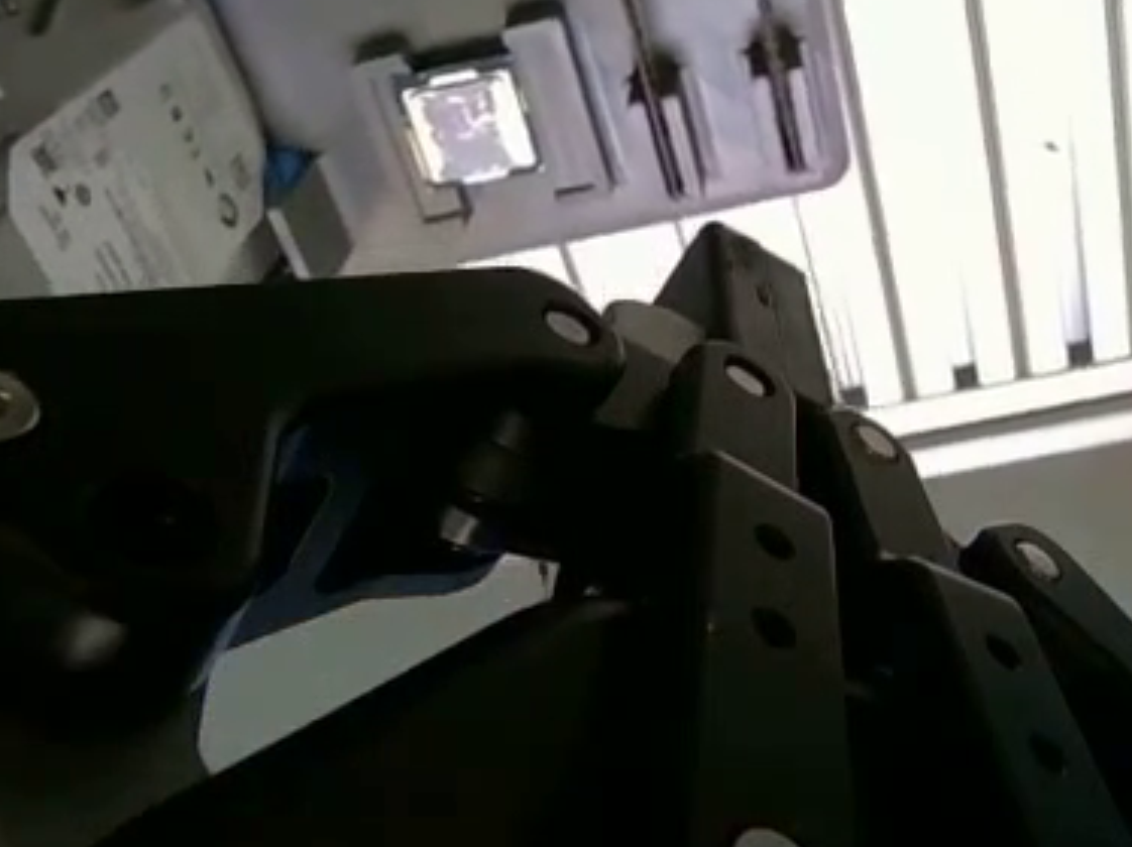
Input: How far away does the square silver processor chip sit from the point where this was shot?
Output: 349 millimeters
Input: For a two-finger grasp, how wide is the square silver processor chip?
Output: 36 millimeters
